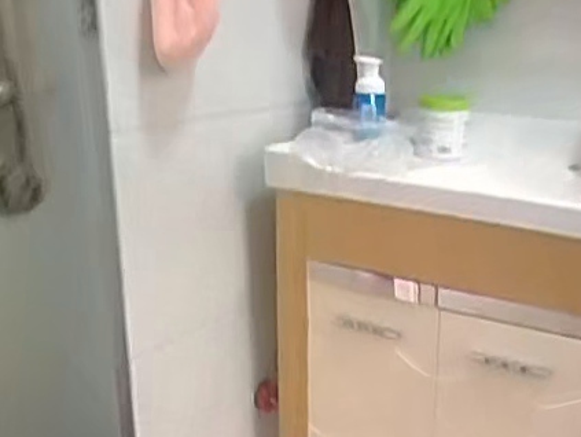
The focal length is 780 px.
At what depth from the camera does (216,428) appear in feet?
4.150

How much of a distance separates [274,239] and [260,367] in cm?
20.9

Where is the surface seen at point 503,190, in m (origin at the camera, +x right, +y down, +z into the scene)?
(0.367, -0.050, 1.319)

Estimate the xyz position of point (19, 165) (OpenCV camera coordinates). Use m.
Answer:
(-0.112, -0.022, 0.348)

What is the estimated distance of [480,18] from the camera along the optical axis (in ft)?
4.384

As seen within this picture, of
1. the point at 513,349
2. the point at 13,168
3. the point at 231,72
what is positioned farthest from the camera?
the point at 231,72

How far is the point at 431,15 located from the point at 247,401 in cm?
70.8

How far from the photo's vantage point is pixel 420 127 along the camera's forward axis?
51.50 inches

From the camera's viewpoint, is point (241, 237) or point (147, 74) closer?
point (147, 74)

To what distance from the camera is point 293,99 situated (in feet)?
4.154

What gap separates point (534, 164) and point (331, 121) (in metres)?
0.398

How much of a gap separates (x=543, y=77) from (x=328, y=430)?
65.1 cm

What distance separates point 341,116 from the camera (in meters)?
1.108

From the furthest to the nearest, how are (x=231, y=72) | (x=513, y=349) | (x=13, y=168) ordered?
(x=231, y=72)
(x=513, y=349)
(x=13, y=168)

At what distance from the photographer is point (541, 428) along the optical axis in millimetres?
959

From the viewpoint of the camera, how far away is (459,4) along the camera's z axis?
1295 millimetres

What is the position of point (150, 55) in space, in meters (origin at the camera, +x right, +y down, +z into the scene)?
(-0.165, -0.195, 0.983)

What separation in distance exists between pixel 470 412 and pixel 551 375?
13.6 centimetres

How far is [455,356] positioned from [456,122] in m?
0.449

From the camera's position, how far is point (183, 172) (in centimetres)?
113.5

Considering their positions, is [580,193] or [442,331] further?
[580,193]

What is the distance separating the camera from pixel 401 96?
1.426m

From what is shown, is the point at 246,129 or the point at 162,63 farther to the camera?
the point at 246,129
